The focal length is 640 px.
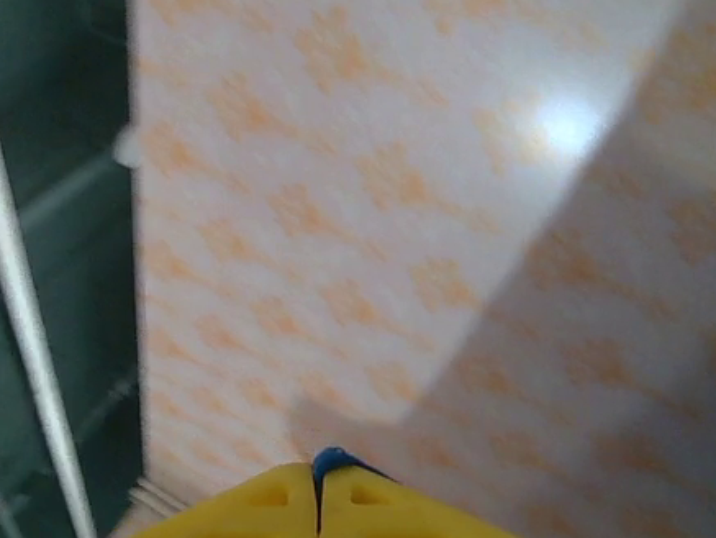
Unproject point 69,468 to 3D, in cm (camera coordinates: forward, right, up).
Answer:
(345.0, -158.6, -109.4)

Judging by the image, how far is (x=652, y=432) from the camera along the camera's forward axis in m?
0.491

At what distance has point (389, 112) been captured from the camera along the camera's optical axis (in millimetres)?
412

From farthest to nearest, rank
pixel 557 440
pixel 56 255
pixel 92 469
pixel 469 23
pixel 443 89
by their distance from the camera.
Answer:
pixel 92 469 > pixel 56 255 > pixel 557 440 > pixel 443 89 > pixel 469 23

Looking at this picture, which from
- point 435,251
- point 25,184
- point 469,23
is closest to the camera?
point 469,23

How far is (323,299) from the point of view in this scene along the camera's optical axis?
559 mm

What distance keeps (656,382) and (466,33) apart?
27.6cm

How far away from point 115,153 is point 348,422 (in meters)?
2.370

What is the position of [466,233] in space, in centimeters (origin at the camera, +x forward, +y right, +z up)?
(44.9, 7.4, 2.5)

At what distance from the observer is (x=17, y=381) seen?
2.930m

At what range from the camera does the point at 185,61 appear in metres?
0.454

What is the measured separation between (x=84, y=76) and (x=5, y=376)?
1.440 metres

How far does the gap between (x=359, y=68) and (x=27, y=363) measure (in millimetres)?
2823

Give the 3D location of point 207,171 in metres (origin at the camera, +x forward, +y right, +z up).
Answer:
(0.518, -0.124, 0.080)

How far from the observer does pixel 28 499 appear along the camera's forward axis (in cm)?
352.7

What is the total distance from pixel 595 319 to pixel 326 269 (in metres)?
0.210

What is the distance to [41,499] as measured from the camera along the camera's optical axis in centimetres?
359.0

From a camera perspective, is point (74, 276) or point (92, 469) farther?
point (92, 469)

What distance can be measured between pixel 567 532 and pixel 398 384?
8.57 inches

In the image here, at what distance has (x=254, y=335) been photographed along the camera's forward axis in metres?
0.640

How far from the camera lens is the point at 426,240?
46.7 cm

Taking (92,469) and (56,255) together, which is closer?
(56,255)

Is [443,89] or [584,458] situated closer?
[443,89]
